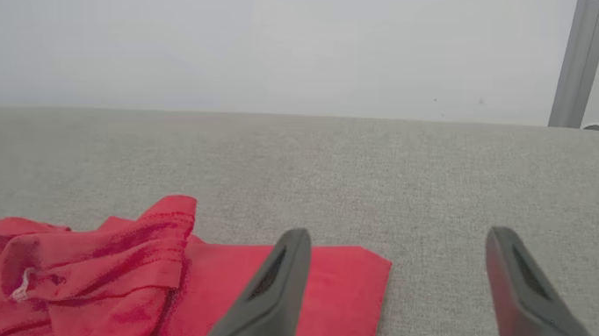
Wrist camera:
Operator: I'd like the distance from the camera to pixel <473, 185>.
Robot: 33.4 centimetres
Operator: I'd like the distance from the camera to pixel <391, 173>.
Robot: 35.8 centimetres
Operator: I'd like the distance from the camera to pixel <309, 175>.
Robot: 36.3 centimetres
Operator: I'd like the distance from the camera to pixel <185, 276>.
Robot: 23.3 centimetres
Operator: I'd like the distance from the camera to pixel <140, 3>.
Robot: 62.6 centimetres
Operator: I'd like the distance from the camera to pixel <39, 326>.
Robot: 23.7 centimetres
